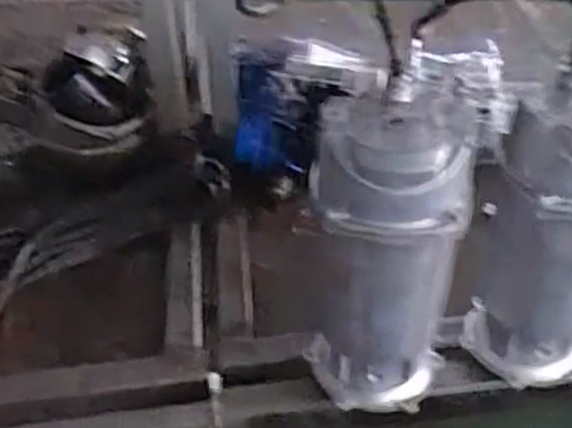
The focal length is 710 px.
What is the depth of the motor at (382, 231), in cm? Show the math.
Edges: (384, 90), (369, 411)
Actual span ≈ 29.2 cm
Span in the image = √((384 - 369)² + (411 - 90)²) = 321 px
Depth = focal length × actual span / span in the image = 710 × 29.2 / 321 = 64.6 cm
